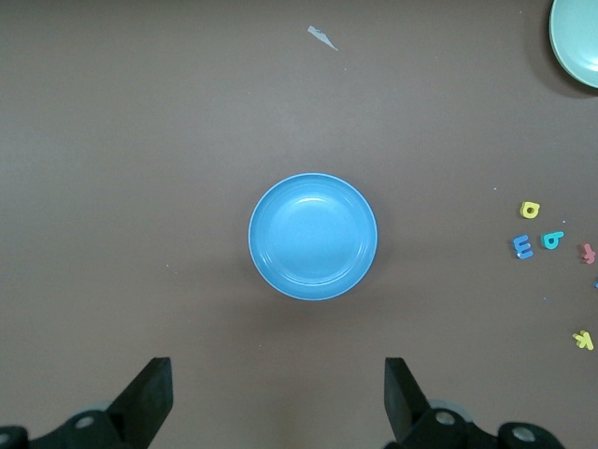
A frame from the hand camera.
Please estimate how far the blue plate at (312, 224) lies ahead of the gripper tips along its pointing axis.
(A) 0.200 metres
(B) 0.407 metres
(B) 0.407 metres

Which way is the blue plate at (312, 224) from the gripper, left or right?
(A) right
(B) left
(A) right

